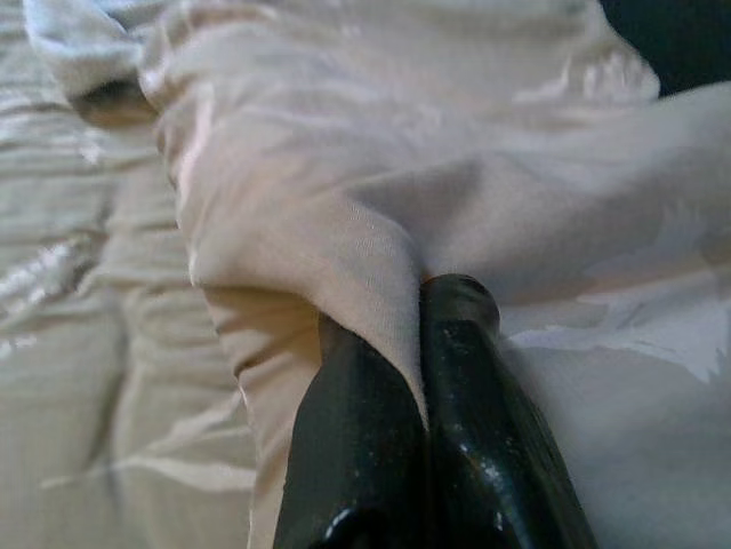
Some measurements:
Between the surface at (70, 53) and the surface at (43, 512), the distance is 31.8 centimetres.
The estimated distance from the surface at (603, 46) to the surface at (361, 227) is 33.8 centimetres.
The estimated depth of the surface at (58, 168) from the camera is 41.3 centimetres.
The camera sees the surface at (361, 227) at a depth of 8.7 centimetres.
The camera sees the surface at (43, 512) at a depth of 29.4 centimetres.
